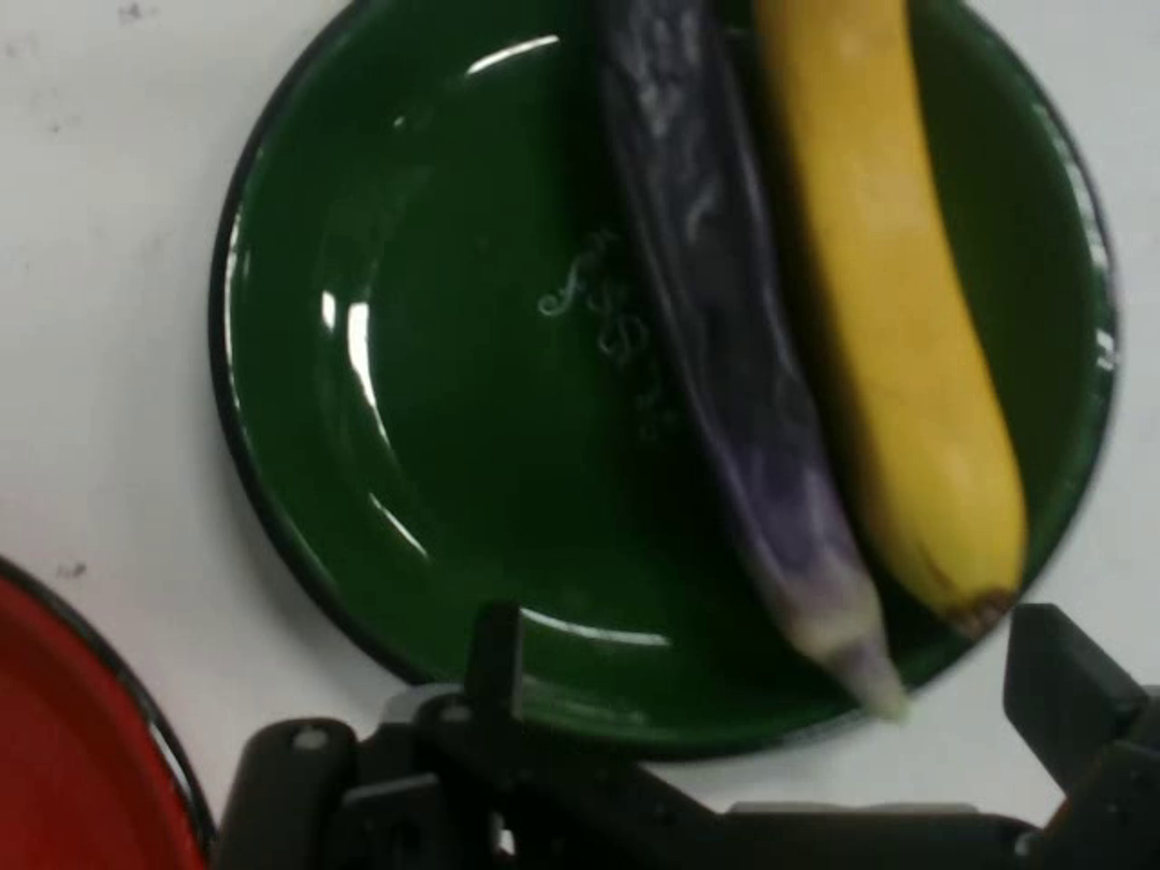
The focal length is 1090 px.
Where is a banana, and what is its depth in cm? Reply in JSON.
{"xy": [898, 328], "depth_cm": 24.7}
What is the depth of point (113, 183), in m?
0.314
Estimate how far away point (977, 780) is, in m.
0.273
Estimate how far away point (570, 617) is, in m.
0.274
